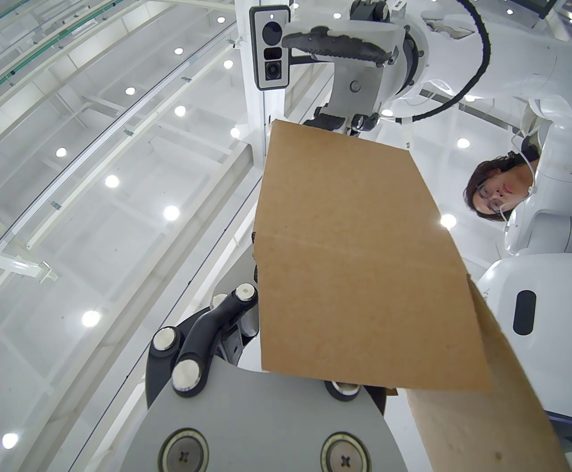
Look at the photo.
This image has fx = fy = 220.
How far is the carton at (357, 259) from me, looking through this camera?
~7 cm.
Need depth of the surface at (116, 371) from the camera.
~316 cm.
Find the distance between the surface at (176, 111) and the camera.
~403 cm.
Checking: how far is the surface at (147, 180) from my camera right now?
~370 cm.
